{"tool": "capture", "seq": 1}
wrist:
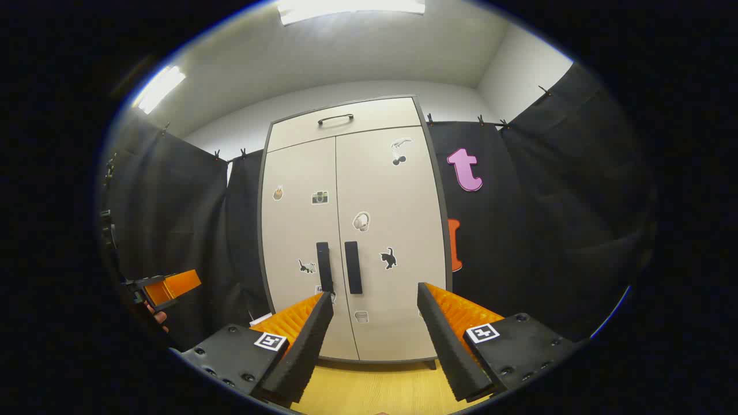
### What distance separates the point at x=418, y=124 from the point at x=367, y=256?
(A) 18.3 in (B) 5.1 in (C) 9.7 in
(A)

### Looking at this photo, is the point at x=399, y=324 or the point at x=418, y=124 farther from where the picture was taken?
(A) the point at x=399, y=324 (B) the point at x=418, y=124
(B)

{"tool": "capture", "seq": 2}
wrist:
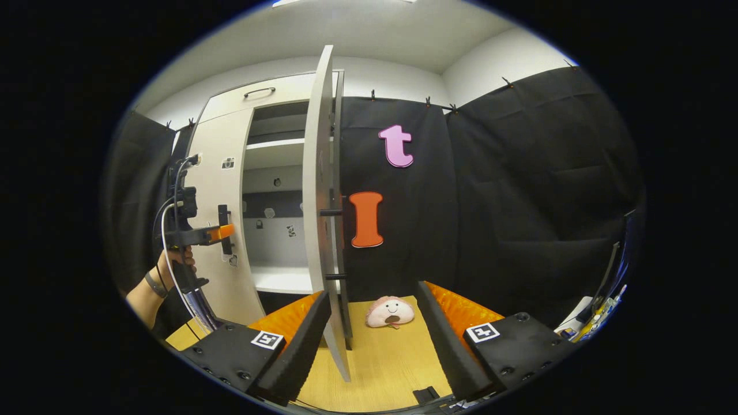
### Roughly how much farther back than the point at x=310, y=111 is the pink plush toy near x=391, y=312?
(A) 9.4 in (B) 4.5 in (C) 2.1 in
(A)

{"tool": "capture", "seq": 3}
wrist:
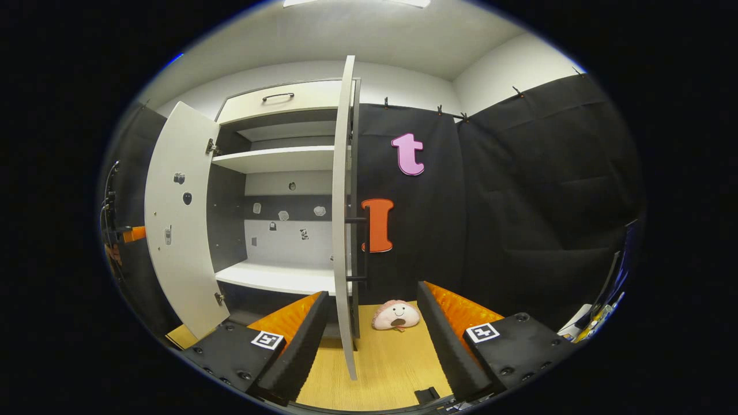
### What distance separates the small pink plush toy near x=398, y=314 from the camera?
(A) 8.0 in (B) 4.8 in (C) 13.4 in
(C)

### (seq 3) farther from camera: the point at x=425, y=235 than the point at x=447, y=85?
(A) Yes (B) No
(B)

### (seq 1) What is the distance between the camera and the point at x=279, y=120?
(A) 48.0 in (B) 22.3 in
(B)

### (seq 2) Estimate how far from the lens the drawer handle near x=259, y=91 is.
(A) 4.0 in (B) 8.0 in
(B)

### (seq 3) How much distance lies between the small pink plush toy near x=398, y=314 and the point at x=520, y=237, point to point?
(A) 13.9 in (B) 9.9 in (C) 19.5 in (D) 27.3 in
(A)

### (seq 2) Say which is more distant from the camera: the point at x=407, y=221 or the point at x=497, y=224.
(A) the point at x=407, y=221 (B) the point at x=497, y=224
(A)

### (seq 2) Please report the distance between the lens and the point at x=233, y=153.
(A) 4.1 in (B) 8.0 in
(B)

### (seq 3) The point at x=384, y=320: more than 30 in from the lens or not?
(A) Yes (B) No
(B)

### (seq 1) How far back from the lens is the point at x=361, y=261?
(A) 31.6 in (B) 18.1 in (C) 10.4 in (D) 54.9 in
(B)

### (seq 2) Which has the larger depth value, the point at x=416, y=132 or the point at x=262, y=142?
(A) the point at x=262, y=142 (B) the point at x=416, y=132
(B)

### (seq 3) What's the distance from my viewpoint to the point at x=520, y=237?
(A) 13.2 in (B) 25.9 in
(A)

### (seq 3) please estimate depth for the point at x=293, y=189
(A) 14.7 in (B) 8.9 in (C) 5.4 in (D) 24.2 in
(A)

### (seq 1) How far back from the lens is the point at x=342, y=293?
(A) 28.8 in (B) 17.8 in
(B)

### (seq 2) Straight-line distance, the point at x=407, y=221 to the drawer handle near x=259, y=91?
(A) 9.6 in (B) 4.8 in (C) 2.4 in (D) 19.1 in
(D)

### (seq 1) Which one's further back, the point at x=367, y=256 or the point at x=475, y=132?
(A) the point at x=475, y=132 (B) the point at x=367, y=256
(A)

